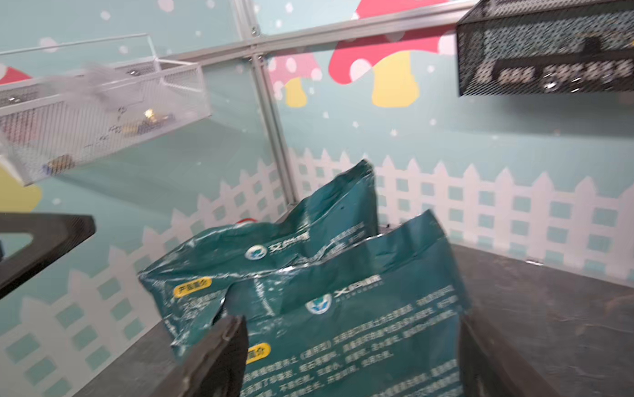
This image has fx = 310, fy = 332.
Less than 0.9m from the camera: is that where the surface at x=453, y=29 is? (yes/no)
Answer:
yes
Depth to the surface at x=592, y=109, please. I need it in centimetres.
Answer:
40.6cm
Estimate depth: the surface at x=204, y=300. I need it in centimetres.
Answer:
27.8cm
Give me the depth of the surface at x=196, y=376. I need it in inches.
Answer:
3.0in
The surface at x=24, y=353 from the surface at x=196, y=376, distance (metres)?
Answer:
0.660m
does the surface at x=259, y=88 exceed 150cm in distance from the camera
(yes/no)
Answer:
no
